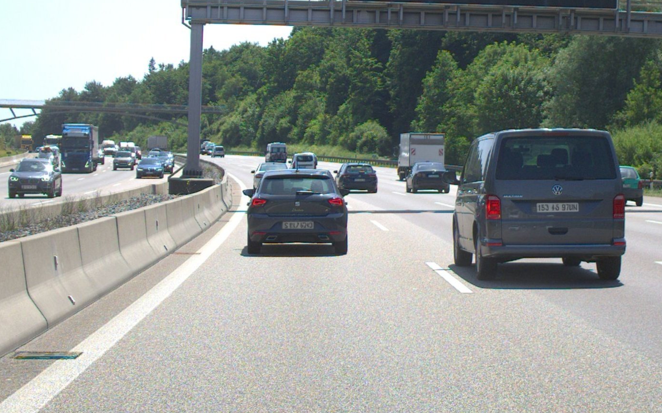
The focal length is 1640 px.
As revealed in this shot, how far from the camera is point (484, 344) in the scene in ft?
45.8

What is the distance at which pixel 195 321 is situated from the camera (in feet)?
52.1

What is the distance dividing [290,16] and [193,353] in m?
41.8

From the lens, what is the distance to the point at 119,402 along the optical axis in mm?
10535

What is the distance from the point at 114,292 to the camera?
1860 centimetres

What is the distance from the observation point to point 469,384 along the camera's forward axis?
11445 millimetres

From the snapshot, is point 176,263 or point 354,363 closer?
point 354,363

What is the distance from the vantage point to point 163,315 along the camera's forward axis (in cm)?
1635

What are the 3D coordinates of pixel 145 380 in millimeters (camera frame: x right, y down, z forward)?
(-1322, 1229, 11737)

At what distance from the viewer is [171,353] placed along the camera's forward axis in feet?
43.4

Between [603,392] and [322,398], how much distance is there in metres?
1.91

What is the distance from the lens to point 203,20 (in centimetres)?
5423

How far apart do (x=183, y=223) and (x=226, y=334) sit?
14361 millimetres

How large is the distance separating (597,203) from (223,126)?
116 ft

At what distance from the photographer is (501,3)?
5619 cm

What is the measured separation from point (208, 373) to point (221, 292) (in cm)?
759

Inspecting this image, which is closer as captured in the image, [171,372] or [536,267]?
[171,372]

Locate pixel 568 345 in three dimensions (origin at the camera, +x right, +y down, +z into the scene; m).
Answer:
(2.01, 1.16, 13.88)

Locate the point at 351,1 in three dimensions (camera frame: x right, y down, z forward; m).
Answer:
(0.69, -6.79, 54.51)

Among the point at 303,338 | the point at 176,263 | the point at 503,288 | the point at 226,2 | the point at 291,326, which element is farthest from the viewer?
the point at 226,2

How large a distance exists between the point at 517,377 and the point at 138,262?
10.5 m

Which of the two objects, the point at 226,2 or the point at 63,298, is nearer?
the point at 63,298

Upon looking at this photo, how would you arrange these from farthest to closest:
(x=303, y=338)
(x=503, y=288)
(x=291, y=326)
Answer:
(x=503, y=288), (x=291, y=326), (x=303, y=338)
